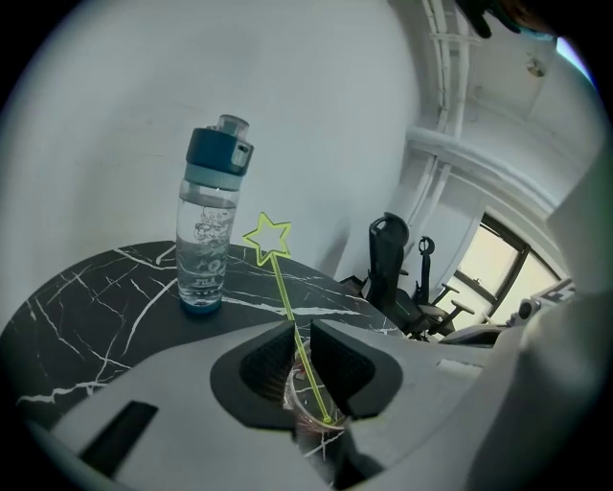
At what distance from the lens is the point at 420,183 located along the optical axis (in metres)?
1.324

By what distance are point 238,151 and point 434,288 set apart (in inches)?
94.12

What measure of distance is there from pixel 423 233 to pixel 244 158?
196.9cm

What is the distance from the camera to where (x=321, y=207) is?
0.828m

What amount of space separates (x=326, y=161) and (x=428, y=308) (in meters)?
1.229

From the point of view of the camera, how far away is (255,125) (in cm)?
37.3

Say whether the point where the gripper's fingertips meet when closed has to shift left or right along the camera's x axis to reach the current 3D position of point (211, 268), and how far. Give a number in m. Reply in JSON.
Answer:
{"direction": "left", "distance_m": 0.126}

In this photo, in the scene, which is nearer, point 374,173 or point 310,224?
point 310,224

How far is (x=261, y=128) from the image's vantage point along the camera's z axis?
0.393 meters

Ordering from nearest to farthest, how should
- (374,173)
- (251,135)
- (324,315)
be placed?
(324,315) < (251,135) < (374,173)

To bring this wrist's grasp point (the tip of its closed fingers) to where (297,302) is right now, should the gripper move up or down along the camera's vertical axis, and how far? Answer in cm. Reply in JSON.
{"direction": "down", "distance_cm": 6.7}

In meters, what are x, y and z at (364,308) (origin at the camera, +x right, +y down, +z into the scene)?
(0.167, 0.173, 0.372)

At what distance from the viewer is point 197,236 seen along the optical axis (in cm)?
13.7

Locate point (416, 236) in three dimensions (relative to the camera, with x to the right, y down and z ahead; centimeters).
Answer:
(126.8, -11.9, 141.4)

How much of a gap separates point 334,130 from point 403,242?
27.30 inches

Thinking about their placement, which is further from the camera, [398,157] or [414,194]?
[414,194]

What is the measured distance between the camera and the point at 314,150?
1.925ft

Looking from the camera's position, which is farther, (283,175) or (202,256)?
(283,175)

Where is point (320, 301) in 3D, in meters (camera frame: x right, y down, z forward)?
(0.037, 0.131, 0.332)

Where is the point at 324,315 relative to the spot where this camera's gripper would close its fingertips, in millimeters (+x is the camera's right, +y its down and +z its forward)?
(33, 94, 183)

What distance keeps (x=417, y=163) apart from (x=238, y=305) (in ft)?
7.509

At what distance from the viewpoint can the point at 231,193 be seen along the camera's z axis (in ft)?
0.464

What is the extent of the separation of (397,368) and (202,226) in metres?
0.188

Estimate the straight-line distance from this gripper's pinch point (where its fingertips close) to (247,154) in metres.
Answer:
0.163

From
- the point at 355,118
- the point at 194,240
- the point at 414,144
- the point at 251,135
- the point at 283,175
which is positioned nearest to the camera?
the point at 194,240

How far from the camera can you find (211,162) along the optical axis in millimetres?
109

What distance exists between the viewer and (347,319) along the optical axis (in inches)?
11.99
